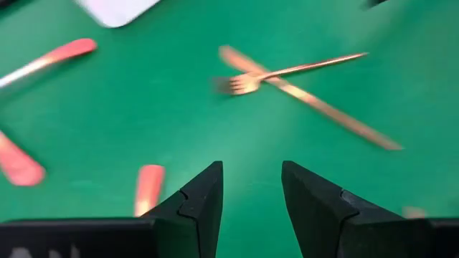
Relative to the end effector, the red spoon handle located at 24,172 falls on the left.
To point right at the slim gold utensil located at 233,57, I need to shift 9 millimetres left and 43 millimetres up.
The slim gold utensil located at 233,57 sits 279 millimetres from the camera.
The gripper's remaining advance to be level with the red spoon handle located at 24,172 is 101 millimetres.
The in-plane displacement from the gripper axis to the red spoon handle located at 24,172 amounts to 214 millimetres left and 60 millimetres down.
